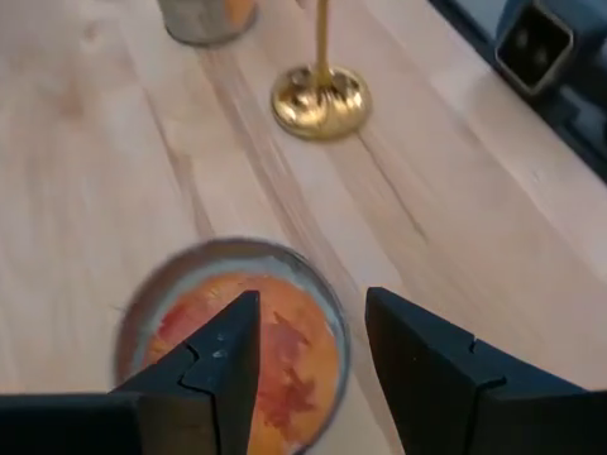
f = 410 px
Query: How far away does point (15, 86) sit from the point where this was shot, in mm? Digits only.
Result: 302
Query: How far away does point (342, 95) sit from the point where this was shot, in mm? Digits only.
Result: 278
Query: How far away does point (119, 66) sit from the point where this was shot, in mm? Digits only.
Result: 310
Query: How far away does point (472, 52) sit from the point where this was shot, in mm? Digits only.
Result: 313
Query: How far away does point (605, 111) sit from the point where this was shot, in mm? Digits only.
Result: 263
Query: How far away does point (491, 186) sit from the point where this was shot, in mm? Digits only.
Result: 260
